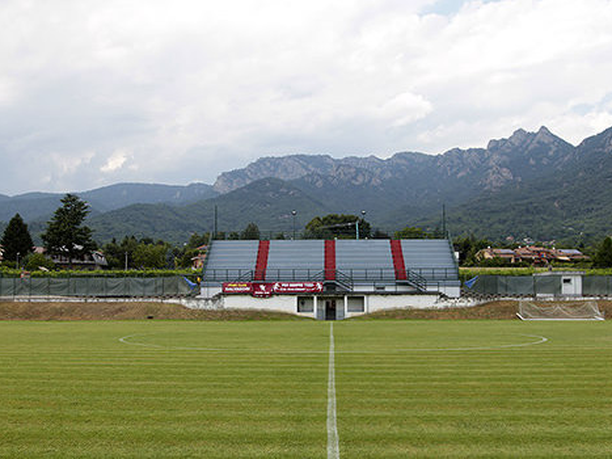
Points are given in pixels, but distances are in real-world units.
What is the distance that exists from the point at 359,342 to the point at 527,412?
12.0m

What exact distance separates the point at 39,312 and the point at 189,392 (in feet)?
120

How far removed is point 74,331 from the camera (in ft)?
89.8

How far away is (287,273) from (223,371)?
4118cm

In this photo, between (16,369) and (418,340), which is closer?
(16,369)

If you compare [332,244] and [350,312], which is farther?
[332,244]

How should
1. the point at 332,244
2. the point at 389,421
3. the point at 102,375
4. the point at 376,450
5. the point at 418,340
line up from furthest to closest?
the point at 332,244, the point at 418,340, the point at 102,375, the point at 389,421, the point at 376,450

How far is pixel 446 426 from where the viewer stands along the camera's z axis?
26.7ft

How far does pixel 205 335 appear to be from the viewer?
25.1m

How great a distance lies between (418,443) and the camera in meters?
7.39

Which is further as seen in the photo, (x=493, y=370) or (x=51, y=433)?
(x=493, y=370)

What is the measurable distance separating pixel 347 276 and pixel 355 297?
285 inches

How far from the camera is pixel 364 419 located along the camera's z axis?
8606mm

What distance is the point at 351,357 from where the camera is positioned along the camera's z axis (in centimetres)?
1594

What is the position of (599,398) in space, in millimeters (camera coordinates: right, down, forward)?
(5009, 2877, 9915)

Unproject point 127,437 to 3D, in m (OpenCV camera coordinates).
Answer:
(-2.32, 2.71, 7.81)

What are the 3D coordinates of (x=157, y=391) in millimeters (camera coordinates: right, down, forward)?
(-2674, 2932, 10808)

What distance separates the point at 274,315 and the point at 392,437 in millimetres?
37465

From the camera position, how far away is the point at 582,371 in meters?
12.7

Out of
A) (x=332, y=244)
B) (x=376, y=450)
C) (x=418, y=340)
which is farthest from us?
(x=332, y=244)

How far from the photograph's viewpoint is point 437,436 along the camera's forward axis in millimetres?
7722

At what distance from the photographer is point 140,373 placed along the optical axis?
42.8ft

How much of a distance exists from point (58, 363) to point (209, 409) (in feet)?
22.5
